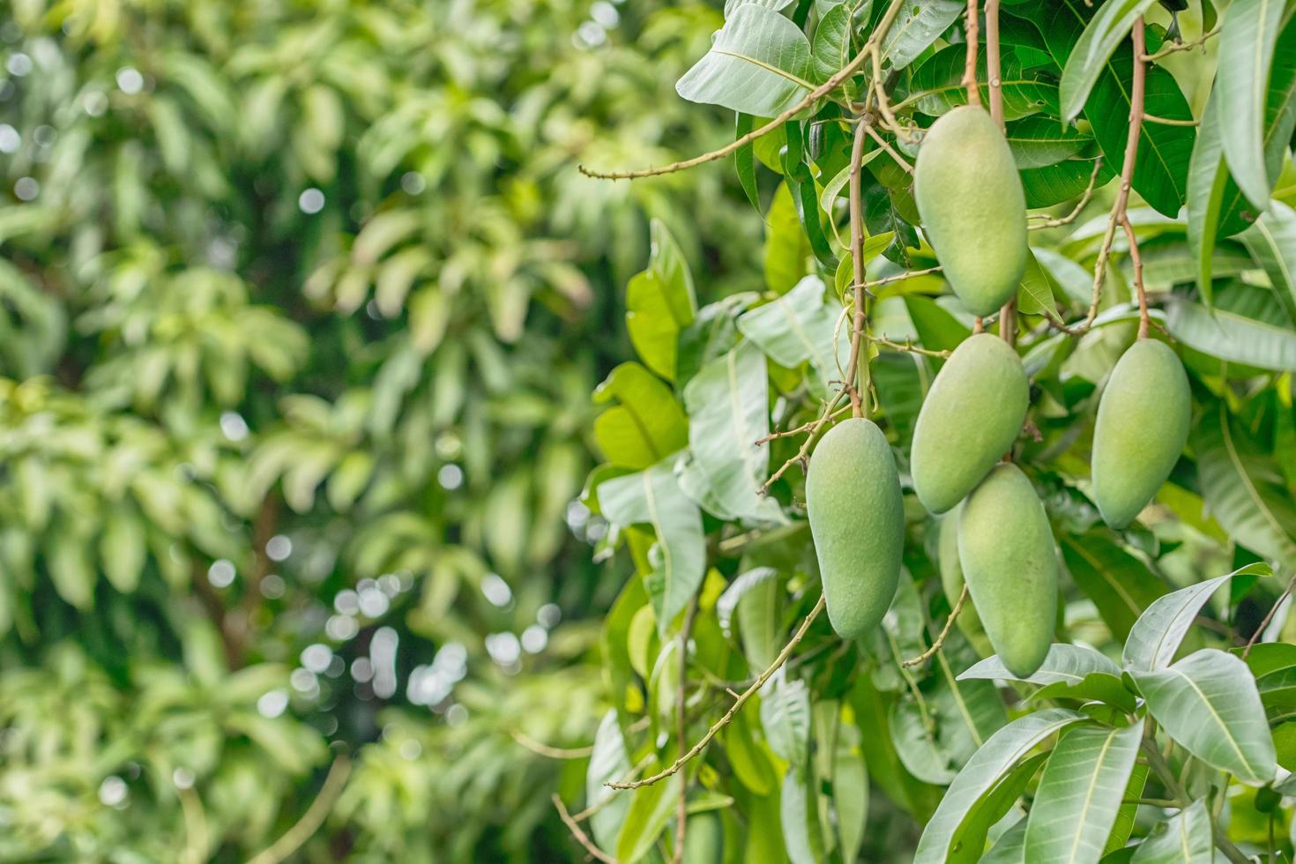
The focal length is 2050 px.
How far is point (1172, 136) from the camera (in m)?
1.366
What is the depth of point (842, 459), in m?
1.132
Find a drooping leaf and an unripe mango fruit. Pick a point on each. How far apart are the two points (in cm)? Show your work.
Drooping leaf: at (1213, 712), depth ≈ 120.3 cm
Unripe mango fruit: at (855, 524), depth ≈ 112.2 cm
Gap in the image plane ≈ 24.7 cm
Depth gap = 120.3 − 112.2 = 8.1 cm
Straight-line distance = √(gap in the image plane² + depth gap²) = √(24.7² + 8.1²) = 26.0 cm
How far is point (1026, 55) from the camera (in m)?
1.390
